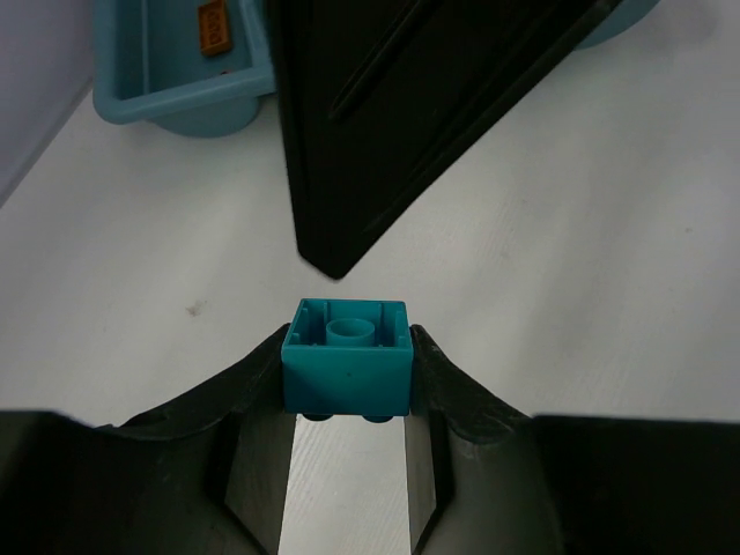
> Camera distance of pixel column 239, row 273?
16.0 in
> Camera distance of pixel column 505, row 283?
14.7 in
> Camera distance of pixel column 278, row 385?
4.4 in
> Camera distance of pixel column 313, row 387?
4.4 in
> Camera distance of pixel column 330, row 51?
3.2 in
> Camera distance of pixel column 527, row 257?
14.8 in
